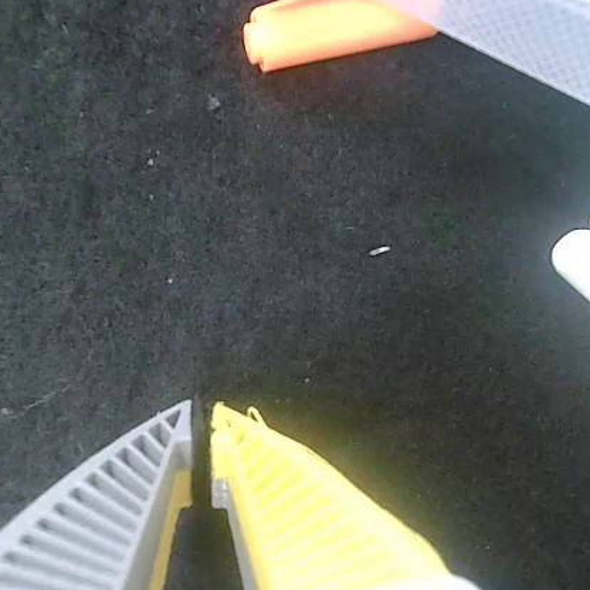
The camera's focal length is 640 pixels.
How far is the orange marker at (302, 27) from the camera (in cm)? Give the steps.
Real span ≈ 3.4 cm
Edges: (243, 40), (394, 8)
Span in the image = sqrt((394 - 243)^2 + (40 - 8)^2) = 154 px
Distance from the camera = focal length * real span / span in the image = 640 * 3.4 / 154 = 14.1 cm
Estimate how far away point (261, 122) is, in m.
0.145
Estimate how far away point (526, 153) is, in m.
0.144
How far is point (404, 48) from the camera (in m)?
0.147
